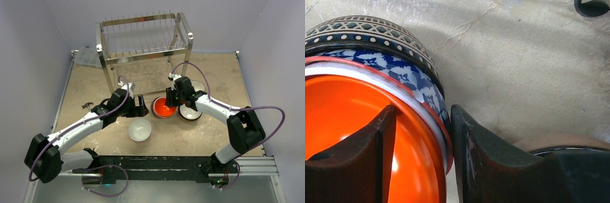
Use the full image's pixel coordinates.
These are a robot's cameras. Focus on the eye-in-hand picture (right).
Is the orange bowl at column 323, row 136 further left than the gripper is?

yes

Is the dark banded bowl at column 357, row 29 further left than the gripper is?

yes

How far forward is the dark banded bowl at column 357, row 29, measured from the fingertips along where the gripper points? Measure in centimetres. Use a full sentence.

The along-axis distance from the fingertips to the dark banded bowl at column 357, row 29 works out to 2.5 cm.

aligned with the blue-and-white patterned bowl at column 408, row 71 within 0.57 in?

no

